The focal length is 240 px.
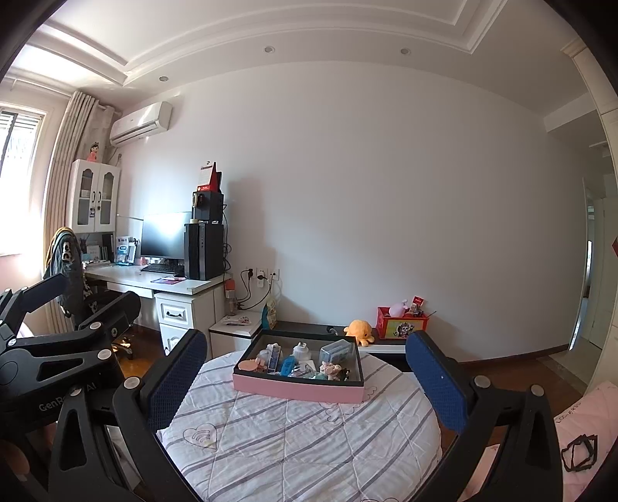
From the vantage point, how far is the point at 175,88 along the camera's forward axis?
1.678 meters

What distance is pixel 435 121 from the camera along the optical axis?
143.8cm

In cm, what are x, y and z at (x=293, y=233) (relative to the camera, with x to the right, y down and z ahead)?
(-7.5, -21.3, 165.6)

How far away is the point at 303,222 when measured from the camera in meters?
1.641

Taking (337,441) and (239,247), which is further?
(239,247)

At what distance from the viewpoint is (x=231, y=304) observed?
164.4cm

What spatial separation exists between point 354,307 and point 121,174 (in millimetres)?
2623

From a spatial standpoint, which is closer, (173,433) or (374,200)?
(173,433)

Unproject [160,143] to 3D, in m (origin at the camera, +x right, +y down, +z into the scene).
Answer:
(-1.376, -1.156, 1.746)

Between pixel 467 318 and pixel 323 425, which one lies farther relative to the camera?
pixel 467 318

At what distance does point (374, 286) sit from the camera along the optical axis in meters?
1.619

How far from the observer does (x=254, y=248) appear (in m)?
1.700

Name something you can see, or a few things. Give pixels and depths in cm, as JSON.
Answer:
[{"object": "pink box", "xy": [299, 388], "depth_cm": 44.4}, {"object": "round table", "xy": [294, 444], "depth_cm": 31.7}]

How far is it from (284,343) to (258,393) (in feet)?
0.752

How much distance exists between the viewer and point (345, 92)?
1510 millimetres

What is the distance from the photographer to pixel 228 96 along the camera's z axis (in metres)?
1.624

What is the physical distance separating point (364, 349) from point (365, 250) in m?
0.668

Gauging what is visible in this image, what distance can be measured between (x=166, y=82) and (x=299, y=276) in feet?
7.694
